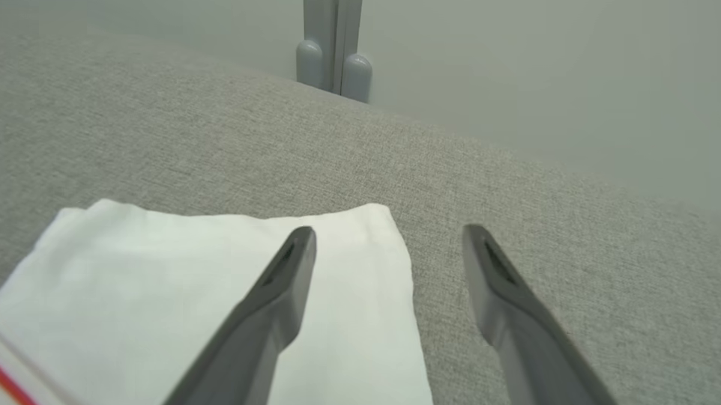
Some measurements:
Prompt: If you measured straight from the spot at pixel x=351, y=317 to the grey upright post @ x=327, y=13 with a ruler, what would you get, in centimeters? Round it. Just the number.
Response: 42

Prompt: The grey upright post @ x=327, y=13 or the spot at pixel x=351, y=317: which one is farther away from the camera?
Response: grey upright post @ x=327, y=13

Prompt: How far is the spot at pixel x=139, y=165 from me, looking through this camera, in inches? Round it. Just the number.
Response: 7

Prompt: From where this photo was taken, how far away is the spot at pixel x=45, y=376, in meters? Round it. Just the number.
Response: 0.12

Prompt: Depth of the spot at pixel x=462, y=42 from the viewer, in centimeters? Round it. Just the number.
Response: 43

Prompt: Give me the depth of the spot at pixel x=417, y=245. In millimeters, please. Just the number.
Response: 176

